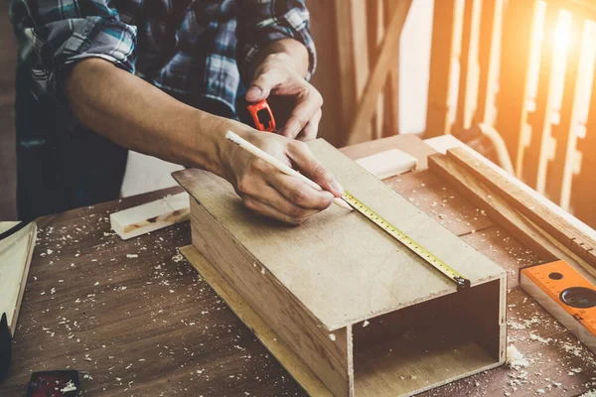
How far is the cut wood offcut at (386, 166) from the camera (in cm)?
191.0
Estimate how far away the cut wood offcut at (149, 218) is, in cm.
181.0
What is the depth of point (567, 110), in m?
2.517
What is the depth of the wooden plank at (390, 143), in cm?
200.1
